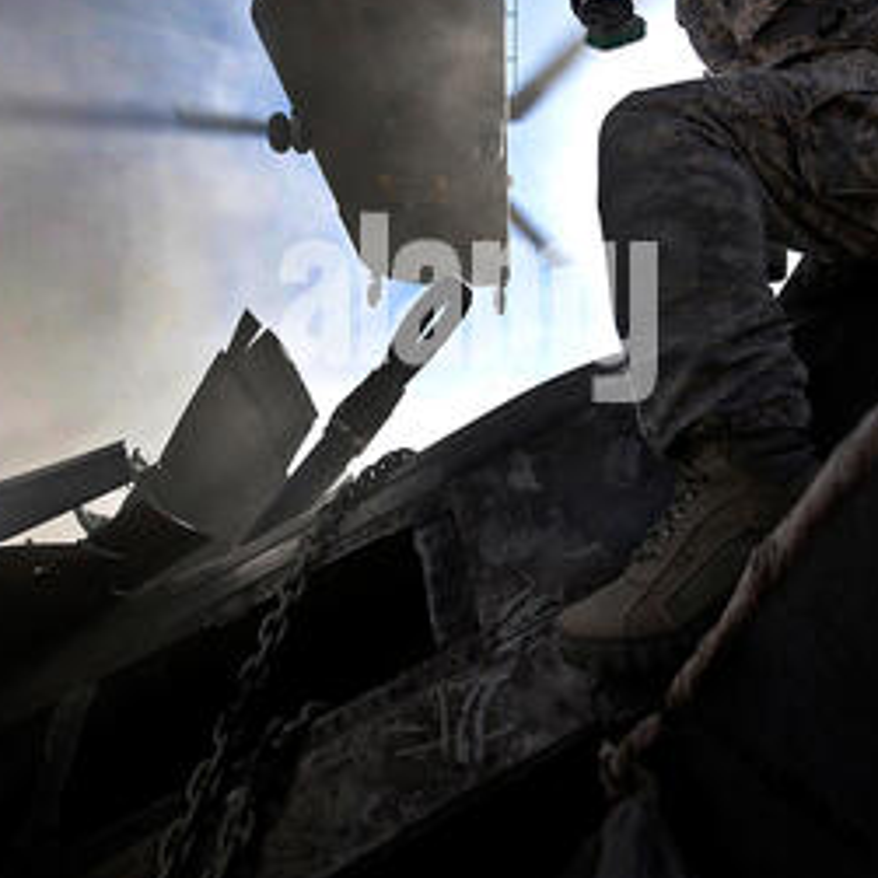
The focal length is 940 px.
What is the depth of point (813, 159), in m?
0.941
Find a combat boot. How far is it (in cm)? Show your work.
Position in the image: (680, 564)
Endpoints: (592, 669), (806, 452)
Apparent size = √((806 - 592)² + (669 - 452)²) = 305 px
Real size ≈ 25.6 cm
Distance from the camera = focal length × real size / apparent size = 940 × 25.6 / 305 = 78.9 cm
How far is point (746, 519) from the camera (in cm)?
79.4
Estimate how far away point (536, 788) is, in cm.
78.6
